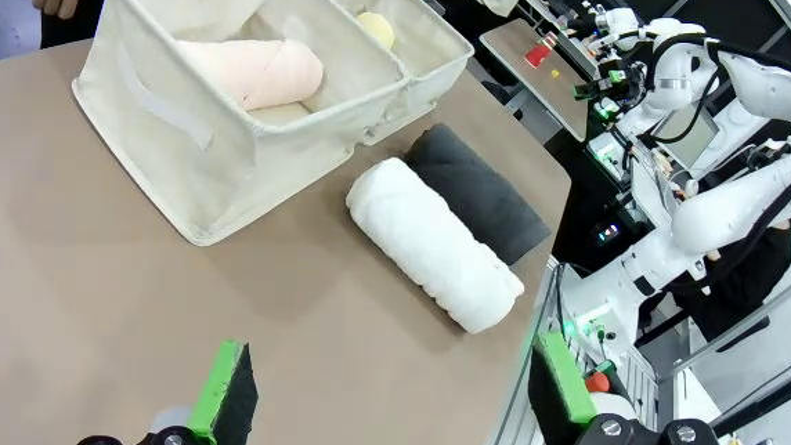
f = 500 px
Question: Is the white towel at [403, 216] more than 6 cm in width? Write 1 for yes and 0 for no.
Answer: 1

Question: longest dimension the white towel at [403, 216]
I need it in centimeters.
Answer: 20.6

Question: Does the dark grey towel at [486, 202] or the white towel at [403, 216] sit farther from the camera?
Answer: dark grey towel

